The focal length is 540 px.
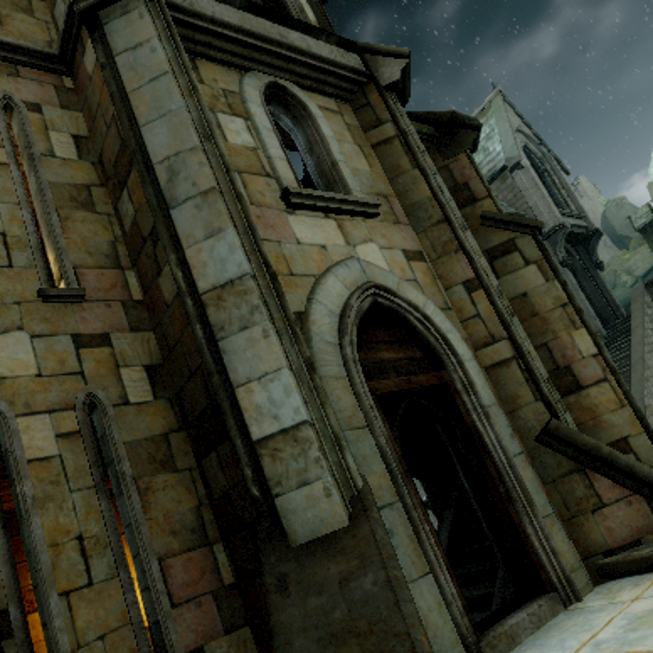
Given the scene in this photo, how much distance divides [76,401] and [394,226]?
178 inches

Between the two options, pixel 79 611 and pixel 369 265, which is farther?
pixel 369 265

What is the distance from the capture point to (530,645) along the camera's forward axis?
463 cm

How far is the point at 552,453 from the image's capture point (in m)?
6.39

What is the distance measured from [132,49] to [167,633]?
575cm

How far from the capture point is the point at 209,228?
16.0ft

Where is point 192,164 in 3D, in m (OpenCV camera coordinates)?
(-1.24, -1.45, 5.13)

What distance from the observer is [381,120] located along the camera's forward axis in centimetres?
835

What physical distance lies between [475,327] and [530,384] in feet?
3.25

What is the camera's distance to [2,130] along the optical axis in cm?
690

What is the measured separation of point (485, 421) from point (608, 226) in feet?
227

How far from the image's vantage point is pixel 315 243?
6.26 m

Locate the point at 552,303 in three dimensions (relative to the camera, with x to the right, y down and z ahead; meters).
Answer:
(3.63, -0.31, 8.99)

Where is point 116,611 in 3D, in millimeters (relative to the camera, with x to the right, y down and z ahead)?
(-1957, 2660, 4626)

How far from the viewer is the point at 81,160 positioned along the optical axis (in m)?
7.41

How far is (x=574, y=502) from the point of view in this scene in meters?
6.16

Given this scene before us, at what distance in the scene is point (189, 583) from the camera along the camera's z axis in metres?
5.13

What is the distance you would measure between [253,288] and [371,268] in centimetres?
226

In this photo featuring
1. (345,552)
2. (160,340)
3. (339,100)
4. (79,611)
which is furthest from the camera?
(339,100)

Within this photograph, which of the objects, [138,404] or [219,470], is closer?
[219,470]

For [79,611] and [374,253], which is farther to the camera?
[374,253]

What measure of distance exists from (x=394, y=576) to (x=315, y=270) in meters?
3.49

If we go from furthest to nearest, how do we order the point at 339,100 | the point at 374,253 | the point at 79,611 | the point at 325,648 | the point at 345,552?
the point at 339,100, the point at 374,253, the point at 79,611, the point at 345,552, the point at 325,648
